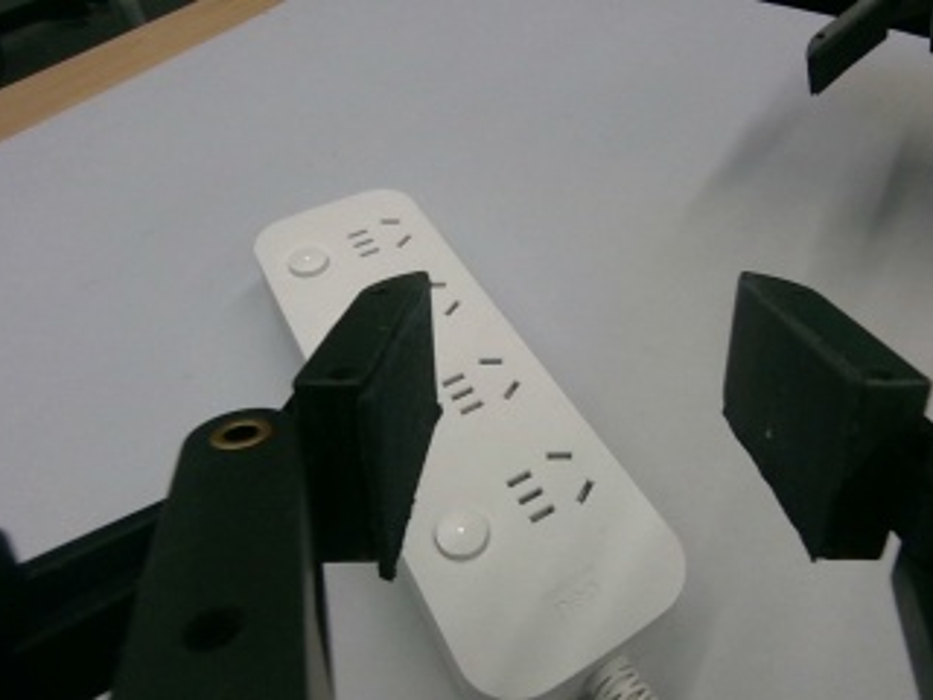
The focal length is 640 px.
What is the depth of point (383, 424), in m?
0.08
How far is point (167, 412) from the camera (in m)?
0.23
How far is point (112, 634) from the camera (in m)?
0.07
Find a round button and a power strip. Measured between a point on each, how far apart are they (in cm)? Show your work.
Round button: at (465, 526), depth: about 17.4 cm
Power strip: at (540, 552), depth: about 17.2 cm
Gap across the image: about 2.2 cm
Depth gap = 17.4 - 17.2 = 0.2 cm
Total distance = sqrt(gap across the image^2 + depth gap^2) = sqrt(2.2^2 + 0.2^2) = 2.2 cm
